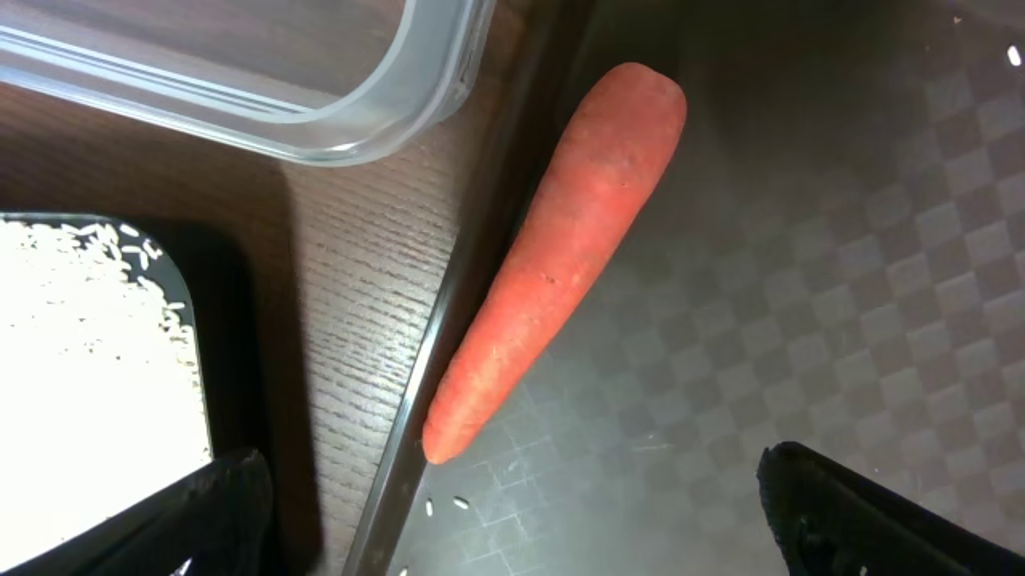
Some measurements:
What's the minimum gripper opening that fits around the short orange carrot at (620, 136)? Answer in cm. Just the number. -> 2.5
